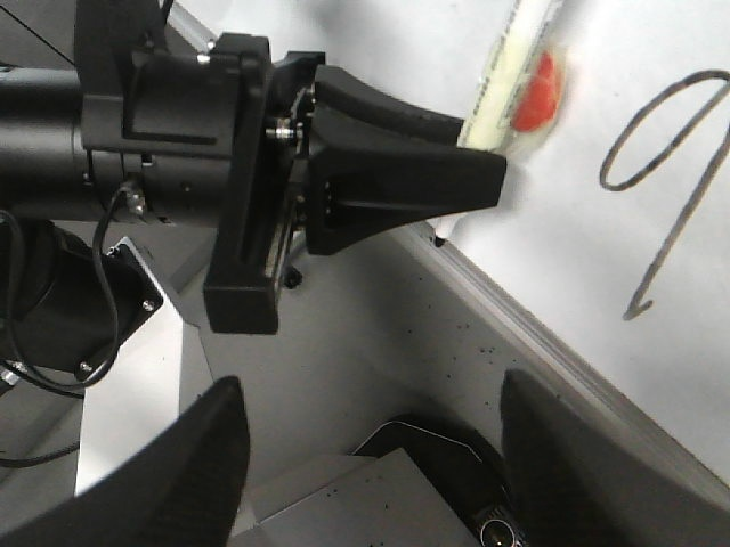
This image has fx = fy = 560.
Query: How far back from the lens is point x=667, y=231? Use cm.
Result: 18.4
Query: Is point x=526, y=476 nearer to the camera than point x=577, y=146, or the other way round?
Result: point x=526, y=476
Query: By how much does the camera's distance to point x=89, y=454 exceed its distance to point x=614, y=202? Use cm.
Result: 27.3
Query: Does the gap between the lens and point x=595, y=275 exceed 30 cm? (Y/N)
Result: N
